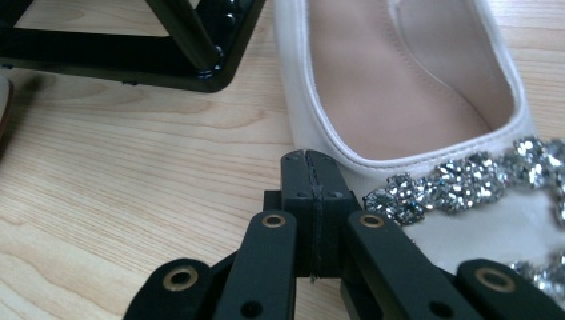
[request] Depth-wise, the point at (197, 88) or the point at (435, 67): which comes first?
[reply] point at (435, 67)
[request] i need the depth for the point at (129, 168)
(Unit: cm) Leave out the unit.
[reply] 16.2
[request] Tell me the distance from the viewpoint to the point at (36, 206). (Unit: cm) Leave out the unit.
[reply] 16.7
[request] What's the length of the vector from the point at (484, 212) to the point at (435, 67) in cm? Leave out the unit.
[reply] 6.7
